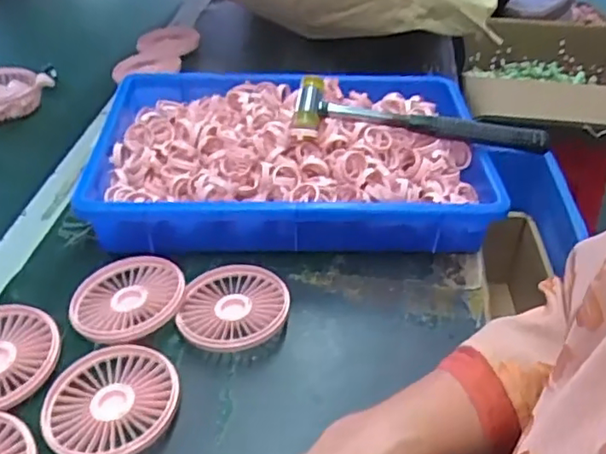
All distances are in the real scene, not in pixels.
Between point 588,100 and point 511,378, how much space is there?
2.995ft

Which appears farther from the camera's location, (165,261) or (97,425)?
(165,261)

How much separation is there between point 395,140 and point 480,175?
0.09m

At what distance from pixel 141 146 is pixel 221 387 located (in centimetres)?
25.3

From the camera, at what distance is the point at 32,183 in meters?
0.77

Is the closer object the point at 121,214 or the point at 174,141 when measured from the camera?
the point at 121,214

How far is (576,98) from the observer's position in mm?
1098

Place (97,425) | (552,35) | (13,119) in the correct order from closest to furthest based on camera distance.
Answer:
(97,425), (13,119), (552,35)

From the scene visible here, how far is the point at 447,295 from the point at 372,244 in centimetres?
7.8

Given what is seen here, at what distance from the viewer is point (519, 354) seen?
13.40 inches

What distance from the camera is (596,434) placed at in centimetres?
23.7

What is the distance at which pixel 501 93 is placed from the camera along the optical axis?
1123 mm

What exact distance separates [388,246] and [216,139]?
0.19 meters

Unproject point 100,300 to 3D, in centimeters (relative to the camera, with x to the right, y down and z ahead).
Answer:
(-16.1, 5.8, 48.7)

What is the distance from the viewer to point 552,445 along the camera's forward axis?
10.05 inches

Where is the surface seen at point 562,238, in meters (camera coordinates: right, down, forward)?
(0.429, 0.020, 0.987)

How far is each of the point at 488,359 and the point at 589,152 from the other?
2.834ft

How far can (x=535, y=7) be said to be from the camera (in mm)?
1828

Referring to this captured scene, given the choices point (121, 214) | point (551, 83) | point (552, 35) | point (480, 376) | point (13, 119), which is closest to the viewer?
point (480, 376)

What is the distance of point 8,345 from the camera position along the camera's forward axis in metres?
0.44

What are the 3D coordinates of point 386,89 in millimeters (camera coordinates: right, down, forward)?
(93, -152, 673)

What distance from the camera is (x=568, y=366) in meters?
0.28

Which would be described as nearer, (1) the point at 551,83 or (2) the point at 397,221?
(2) the point at 397,221
